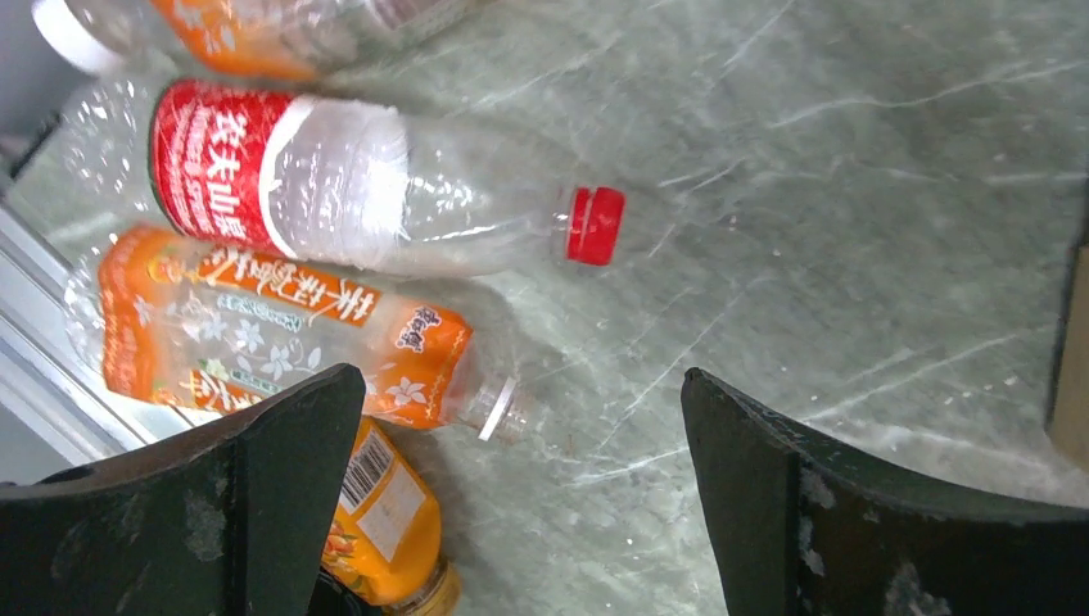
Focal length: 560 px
1. How far from the camera would you say the red cap near (599, 204) is? Answer in inches. A rough figure will do.
9
2. Before the grasp: does the red cap near (599, 204) fit within a 2 inches grip aperture? (Y/N)
Y
